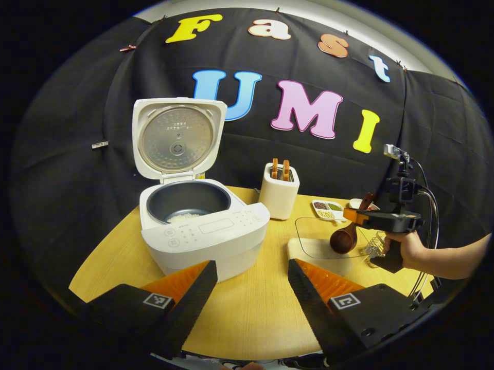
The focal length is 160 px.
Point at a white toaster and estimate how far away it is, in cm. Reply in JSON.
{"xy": [279, 192], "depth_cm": 52.0}
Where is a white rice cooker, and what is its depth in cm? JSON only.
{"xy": [206, 239], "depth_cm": 21.0}
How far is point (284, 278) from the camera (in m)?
0.332
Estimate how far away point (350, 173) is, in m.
0.814
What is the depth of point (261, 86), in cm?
62.3
